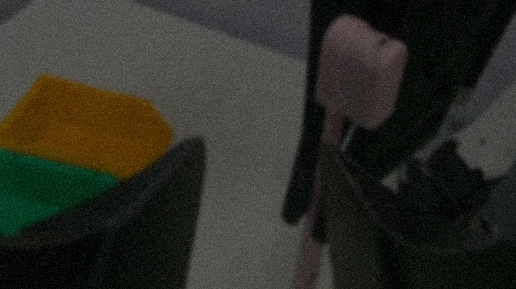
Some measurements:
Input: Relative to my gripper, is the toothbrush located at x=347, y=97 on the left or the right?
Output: right
